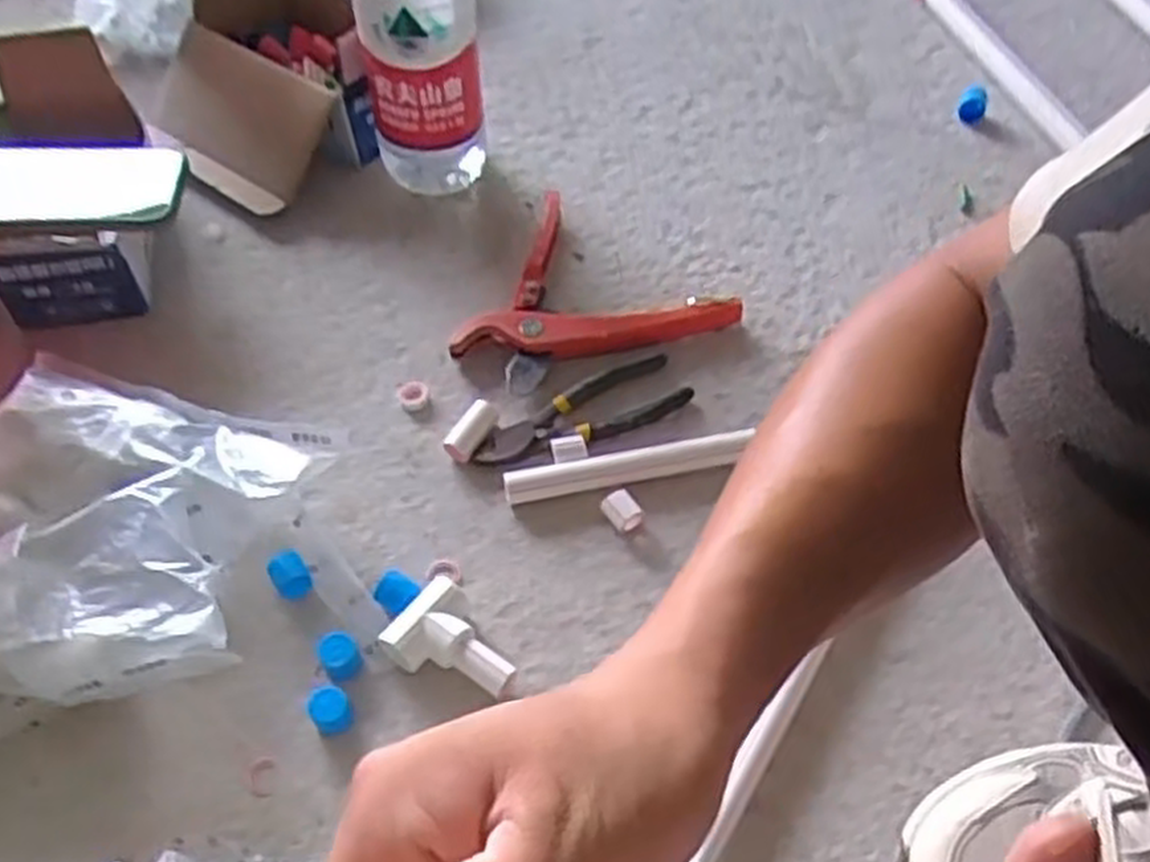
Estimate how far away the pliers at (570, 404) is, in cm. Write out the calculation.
Edge pixels: (469, 461), (689, 388)
True span parallel to the image plane ≈ 15.9 cm
Span in the image = sqrt((689 - 469)^2 + (461 - 388)^2) = 232 px
Focal length ≈ 980 px
Distance = focal length * true span / span in the image = 980 * 15.9 / 232 = 67.2 cm
